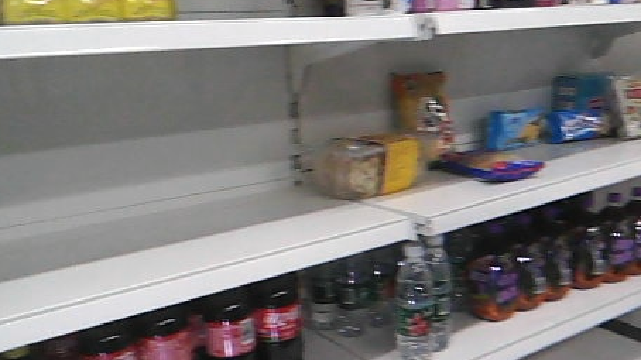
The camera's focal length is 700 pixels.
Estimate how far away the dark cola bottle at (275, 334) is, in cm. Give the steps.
Actual size ≈ 7.1 cm
Endpoints: (257, 335), (300, 333)
Size in the image = √((300 - 257)² + (335 - 333)²) = 43 px
Distance = focal length × actual size / size in the image = 700 × 7.1 / 43 = 115.6 cm
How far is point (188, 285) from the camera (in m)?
0.89
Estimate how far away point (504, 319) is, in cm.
145.5
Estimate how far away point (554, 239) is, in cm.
149.6
